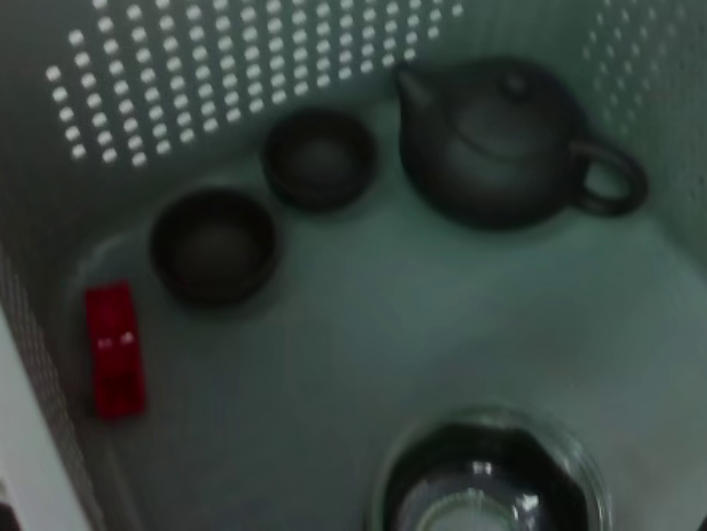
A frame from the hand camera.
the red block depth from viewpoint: 35.3 cm
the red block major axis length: 5.1 cm
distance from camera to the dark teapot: 38.5 cm
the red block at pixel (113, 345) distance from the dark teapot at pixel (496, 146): 16.0 cm
